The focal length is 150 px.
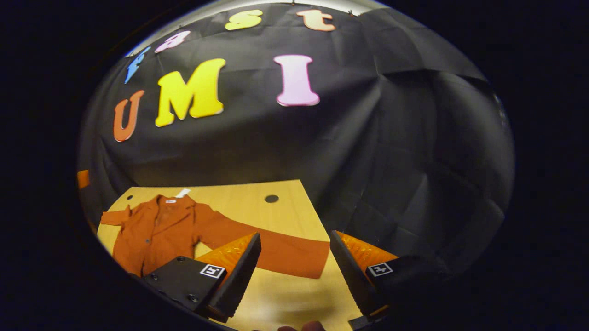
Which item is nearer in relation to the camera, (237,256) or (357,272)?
(357,272)

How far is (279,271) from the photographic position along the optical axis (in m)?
0.252

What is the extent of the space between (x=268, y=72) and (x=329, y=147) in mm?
471

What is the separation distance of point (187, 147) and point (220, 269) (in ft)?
2.148

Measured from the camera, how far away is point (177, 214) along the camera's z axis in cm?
36.9

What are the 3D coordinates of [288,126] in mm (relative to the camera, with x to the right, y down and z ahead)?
(-27, -203, 589)

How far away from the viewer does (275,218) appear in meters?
0.442

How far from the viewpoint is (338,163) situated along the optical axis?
693mm

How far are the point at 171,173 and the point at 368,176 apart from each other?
3.344 feet

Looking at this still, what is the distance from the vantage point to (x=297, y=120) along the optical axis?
58.4 centimetres

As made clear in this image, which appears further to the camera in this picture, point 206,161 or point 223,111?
point 206,161

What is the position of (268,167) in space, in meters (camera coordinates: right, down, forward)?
(-0.122, -0.011, 0.654)

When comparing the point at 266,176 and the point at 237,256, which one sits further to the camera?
the point at 266,176

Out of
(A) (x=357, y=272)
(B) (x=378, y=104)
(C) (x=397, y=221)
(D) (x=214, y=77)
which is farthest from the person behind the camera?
(B) (x=378, y=104)

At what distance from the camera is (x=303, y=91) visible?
53.7 centimetres

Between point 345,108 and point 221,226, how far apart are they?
724 millimetres

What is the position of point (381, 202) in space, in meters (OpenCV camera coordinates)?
(0.424, 0.183, 0.619)

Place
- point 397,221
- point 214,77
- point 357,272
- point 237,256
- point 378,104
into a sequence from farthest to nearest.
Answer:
point 378,104 > point 397,221 > point 214,77 > point 237,256 > point 357,272

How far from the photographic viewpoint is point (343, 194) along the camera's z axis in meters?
0.766

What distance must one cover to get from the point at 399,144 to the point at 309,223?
534mm

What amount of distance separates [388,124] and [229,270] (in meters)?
0.763

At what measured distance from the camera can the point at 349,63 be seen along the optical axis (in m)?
0.506

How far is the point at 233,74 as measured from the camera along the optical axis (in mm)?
454
